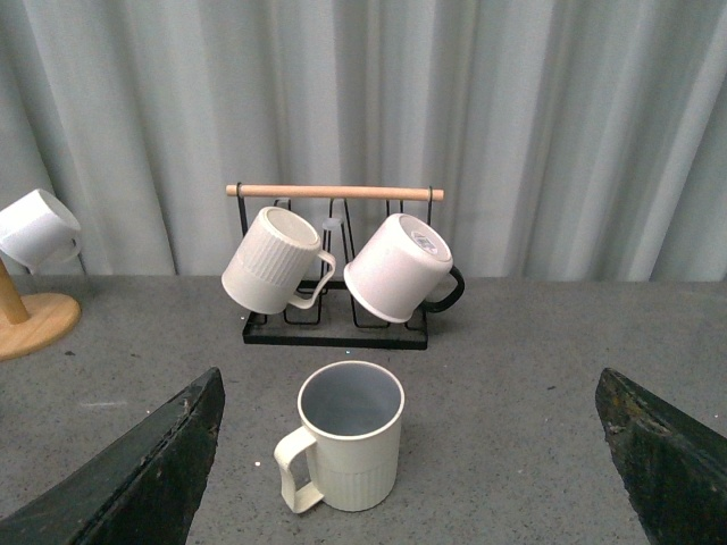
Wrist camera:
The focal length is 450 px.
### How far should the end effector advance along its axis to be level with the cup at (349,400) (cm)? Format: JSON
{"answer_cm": 22.1}

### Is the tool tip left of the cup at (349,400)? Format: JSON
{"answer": false}

